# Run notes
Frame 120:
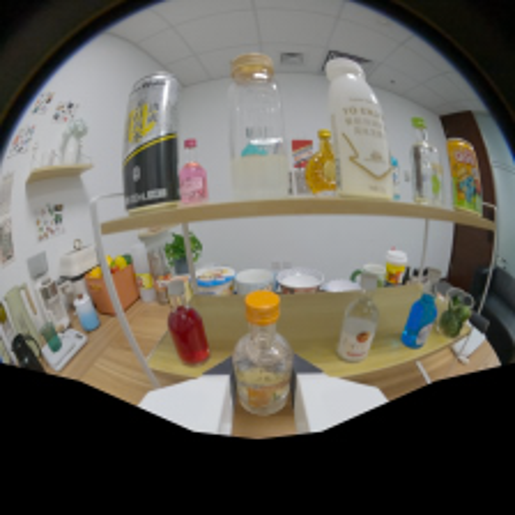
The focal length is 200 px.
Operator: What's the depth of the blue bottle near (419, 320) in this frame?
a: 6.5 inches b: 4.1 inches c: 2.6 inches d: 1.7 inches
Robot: a
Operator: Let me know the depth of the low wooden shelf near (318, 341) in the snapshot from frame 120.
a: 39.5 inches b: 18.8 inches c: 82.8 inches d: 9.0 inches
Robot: d
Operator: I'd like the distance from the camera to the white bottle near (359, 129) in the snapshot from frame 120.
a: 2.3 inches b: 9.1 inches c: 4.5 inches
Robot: c
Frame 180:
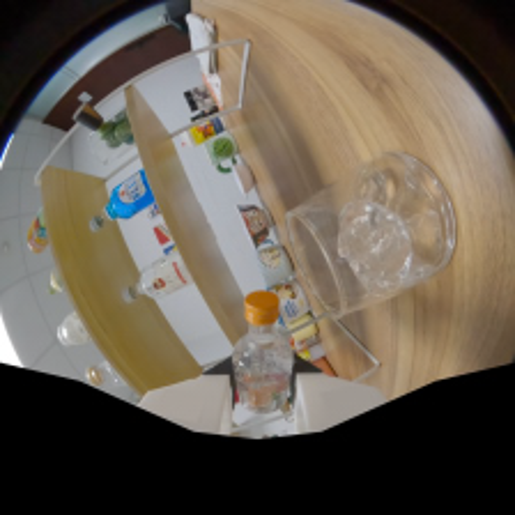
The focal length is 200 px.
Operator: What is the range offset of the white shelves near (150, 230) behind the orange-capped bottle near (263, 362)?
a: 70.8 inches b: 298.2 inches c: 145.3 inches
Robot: a
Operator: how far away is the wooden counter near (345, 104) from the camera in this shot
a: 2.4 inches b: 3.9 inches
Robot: b
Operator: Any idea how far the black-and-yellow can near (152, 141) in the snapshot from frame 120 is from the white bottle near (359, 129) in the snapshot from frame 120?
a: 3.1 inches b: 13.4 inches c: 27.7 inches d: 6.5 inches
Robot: d
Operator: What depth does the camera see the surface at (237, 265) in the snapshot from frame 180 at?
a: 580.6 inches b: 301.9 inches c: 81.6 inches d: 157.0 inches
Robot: c
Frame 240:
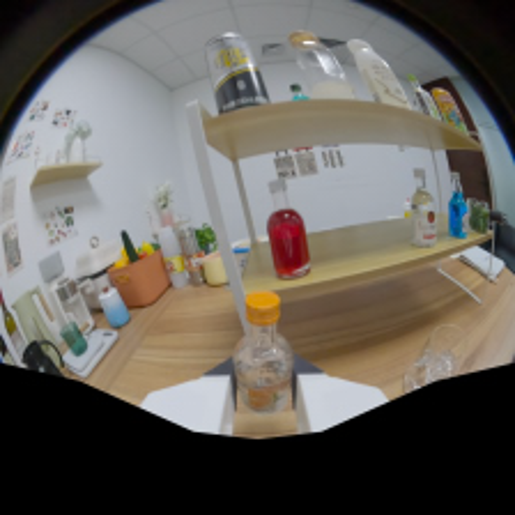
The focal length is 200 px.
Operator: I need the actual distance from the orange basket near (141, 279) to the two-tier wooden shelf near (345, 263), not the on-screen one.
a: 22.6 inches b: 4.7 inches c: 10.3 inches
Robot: a
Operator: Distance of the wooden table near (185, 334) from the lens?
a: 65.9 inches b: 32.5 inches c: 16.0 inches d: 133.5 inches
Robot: c
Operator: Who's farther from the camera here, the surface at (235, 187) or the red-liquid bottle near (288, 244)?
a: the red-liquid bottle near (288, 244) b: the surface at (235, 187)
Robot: b
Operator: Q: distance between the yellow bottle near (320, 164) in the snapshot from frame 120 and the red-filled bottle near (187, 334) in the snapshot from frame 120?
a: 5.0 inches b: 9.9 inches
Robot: b
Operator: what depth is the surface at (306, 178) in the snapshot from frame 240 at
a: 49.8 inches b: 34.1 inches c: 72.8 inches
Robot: c
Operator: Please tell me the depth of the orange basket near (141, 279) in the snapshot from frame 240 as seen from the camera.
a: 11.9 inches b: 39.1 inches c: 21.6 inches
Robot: c
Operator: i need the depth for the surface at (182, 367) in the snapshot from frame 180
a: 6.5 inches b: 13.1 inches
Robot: b
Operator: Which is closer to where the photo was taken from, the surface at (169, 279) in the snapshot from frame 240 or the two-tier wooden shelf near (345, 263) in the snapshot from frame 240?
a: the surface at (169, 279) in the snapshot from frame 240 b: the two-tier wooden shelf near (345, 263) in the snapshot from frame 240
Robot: b
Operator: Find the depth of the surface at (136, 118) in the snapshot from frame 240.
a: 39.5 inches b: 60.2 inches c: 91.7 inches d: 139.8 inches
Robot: a
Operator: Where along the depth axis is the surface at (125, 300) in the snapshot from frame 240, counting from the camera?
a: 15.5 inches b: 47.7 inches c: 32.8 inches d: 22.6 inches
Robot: d
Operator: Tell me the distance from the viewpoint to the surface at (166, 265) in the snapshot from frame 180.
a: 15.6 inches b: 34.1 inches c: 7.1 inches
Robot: c
